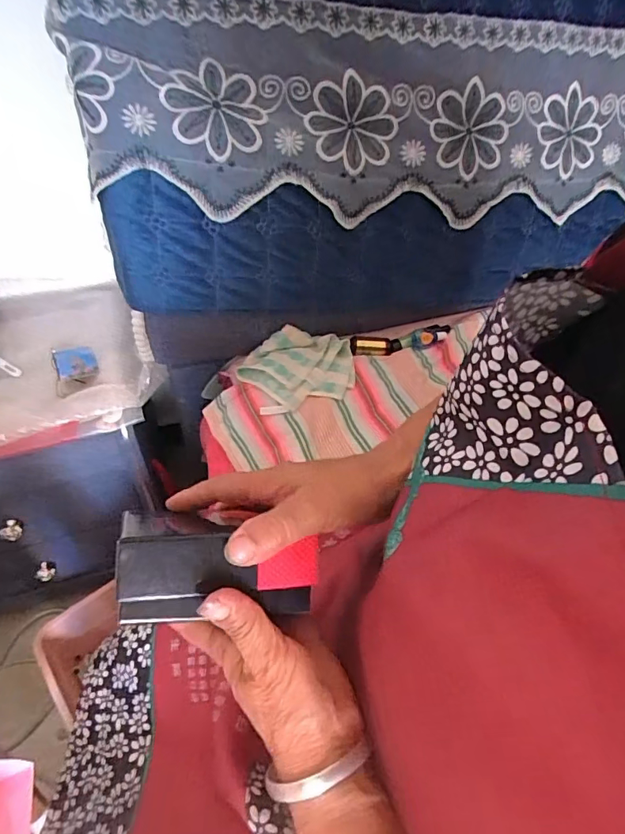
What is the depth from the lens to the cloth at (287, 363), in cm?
66.9
